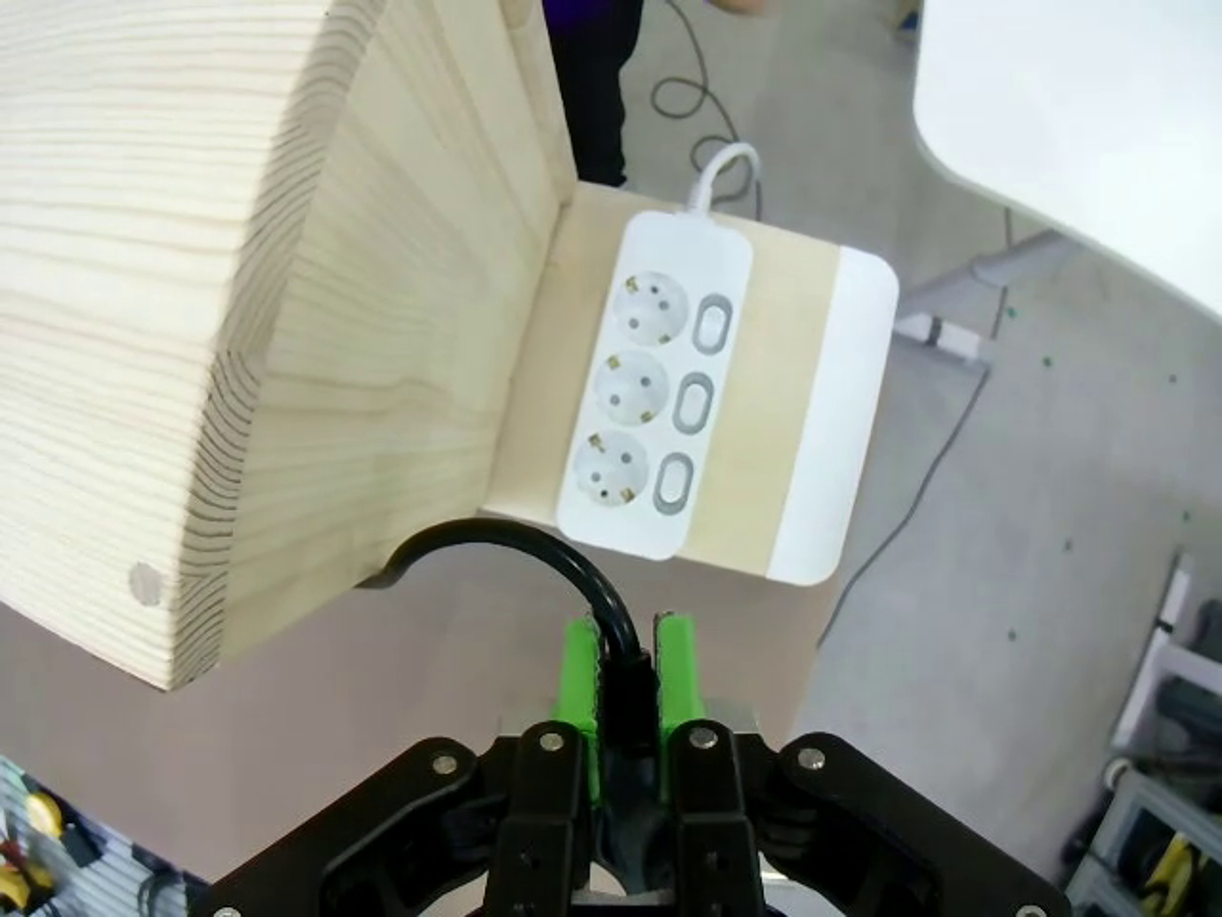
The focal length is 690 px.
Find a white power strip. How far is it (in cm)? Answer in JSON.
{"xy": [655, 383], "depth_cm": 34.8}
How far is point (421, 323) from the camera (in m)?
0.201
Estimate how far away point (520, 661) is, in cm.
44.8
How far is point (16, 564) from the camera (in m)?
0.102
